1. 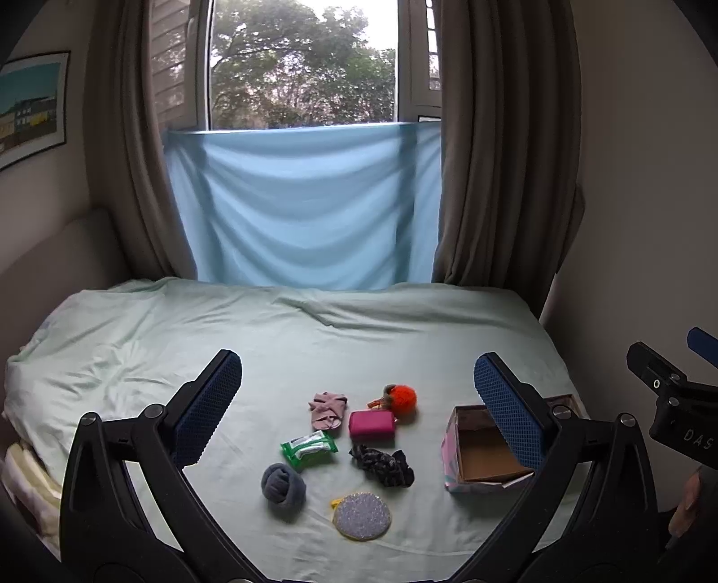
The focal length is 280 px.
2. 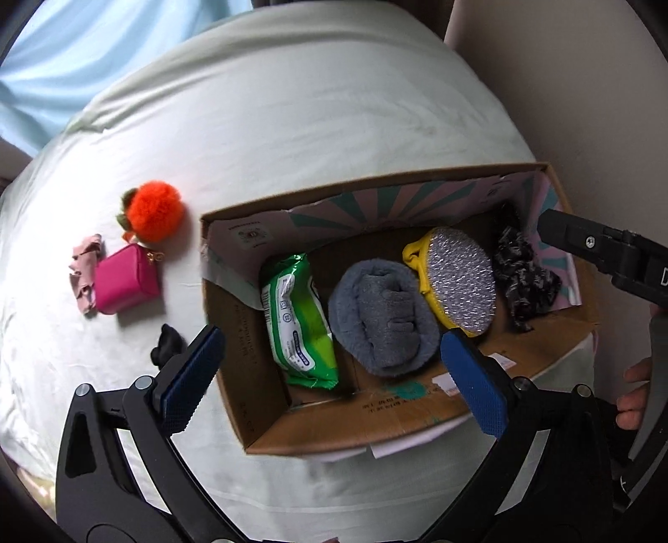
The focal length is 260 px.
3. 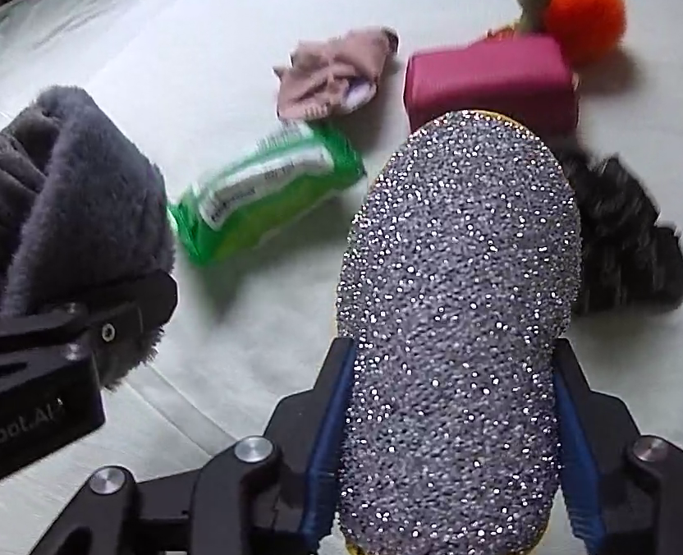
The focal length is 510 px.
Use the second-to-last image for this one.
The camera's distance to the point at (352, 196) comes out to 17 centimetres.
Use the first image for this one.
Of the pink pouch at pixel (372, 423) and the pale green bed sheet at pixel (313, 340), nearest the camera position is the pink pouch.
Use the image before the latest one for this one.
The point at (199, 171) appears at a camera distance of 28 centimetres.
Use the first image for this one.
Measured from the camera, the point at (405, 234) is 113 centimetres away.
